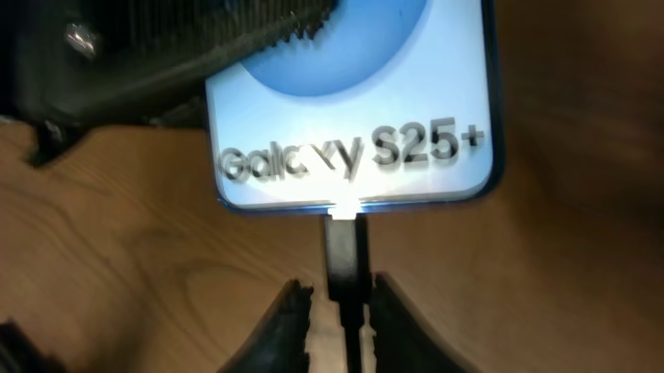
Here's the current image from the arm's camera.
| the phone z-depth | 74 mm |
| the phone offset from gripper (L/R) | right: 6 mm |
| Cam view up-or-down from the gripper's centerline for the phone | up |
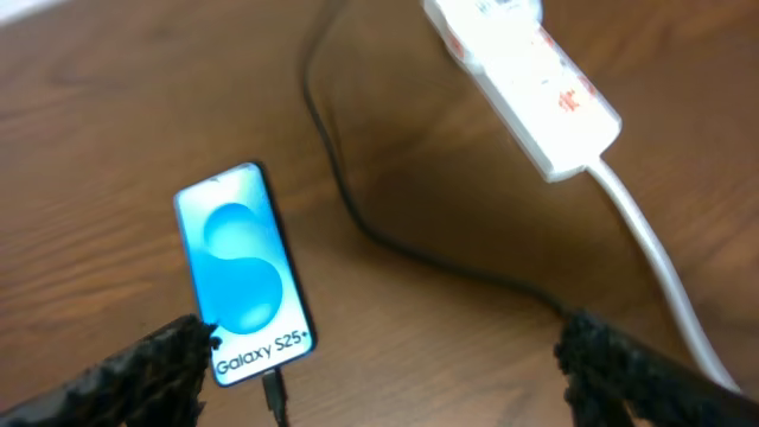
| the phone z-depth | 278 mm |
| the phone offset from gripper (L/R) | left: 91 mm |
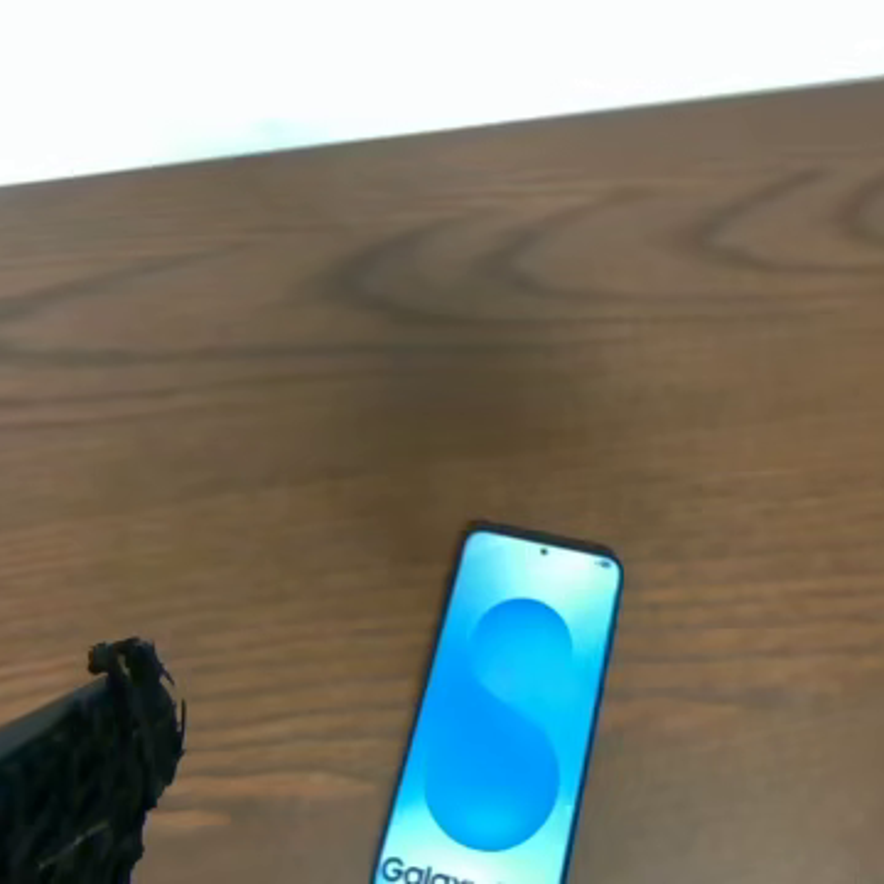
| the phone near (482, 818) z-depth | 320 mm |
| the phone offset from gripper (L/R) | left: 27 mm |
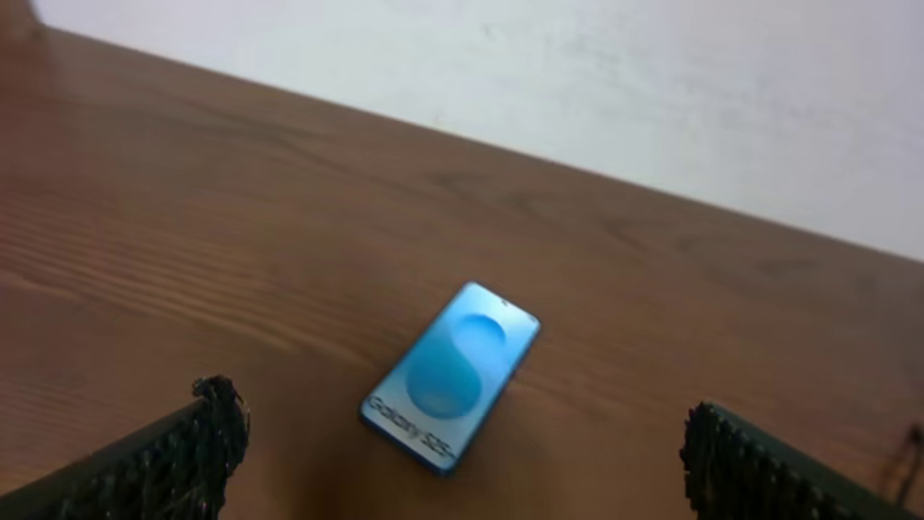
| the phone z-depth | 324 mm |
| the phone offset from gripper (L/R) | left: 26 mm |
